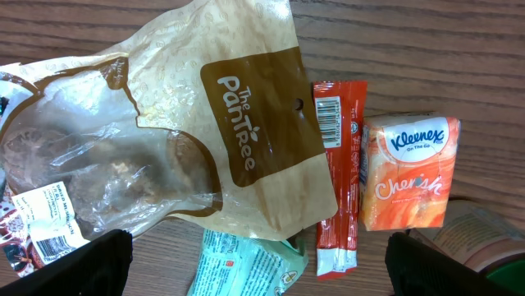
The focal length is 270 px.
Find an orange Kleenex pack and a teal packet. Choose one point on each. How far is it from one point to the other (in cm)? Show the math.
Orange Kleenex pack: at (410, 173), depth ≈ 16.3 cm
Teal packet: at (246, 263), depth ≈ 18.7 cm
Offset in the image plane ≈ 12.2 cm
Depth offset = 18.7 - 16.3 = 2.4 cm
Total distance = sqrt(offset in the image plane^2 + depth offset^2) = sqrt(12.2^2 + 2.4^2) = 12.4 cm
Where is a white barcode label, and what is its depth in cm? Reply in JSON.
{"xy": [52, 218], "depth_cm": 16.0}
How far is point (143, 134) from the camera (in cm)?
15.9
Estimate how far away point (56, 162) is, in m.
0.158
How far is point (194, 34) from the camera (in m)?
0.145
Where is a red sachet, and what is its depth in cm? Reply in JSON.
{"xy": [338, 181], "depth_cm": 18.1}
